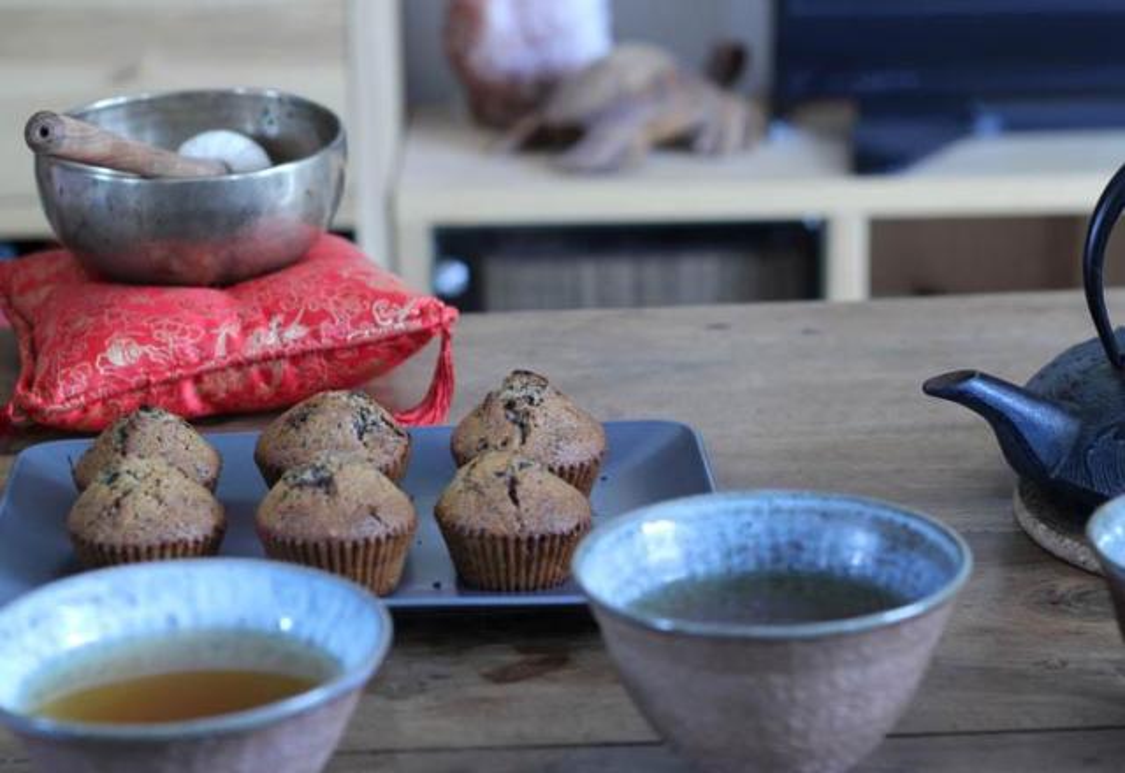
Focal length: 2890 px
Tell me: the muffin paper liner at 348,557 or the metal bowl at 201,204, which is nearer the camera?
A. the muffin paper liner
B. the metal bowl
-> A.
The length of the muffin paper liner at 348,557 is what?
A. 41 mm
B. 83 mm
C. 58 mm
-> C.
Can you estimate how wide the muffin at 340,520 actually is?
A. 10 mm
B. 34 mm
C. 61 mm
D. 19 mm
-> C.
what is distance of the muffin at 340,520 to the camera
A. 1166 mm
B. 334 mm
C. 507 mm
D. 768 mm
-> A.
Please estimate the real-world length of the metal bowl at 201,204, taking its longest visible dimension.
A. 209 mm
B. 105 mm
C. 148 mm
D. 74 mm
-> C.
